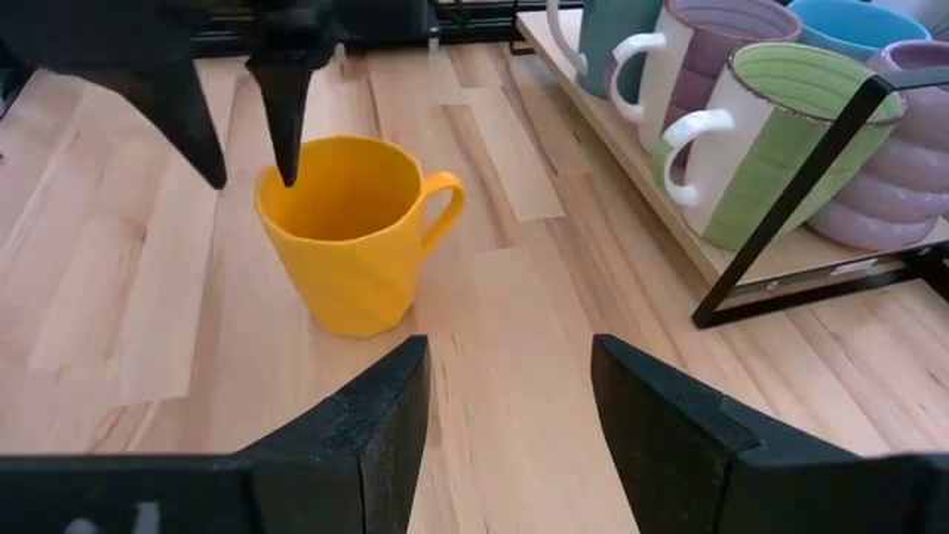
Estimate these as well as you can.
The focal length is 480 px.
**Question:** What's the forward offset of the green mug near (789, 83) from the fingertips along the tool axis? Measure in metres.
**Answer:** I'd say 0.207 m.

**Question:** Distance the end effector must still advance to draw even with the yellow mug near (344, 221)? Measure in metres.
**Answer:** 0.196 m.

**Question:** Relative to the TCP, is the green mug near (789, 83) off to the right?
**Answer:** yes

**Question:** How should I move, left or right, to get my gripper in line with the yellow mug near (344, 221)?
**Answer:** The answer is left.

**Question:** How far up or down in the gripper frame must the TCP shift to be aligned with the green mug near (789, 83)? Measure in metres.
**Answer:** Nudge it 0.060 m up.

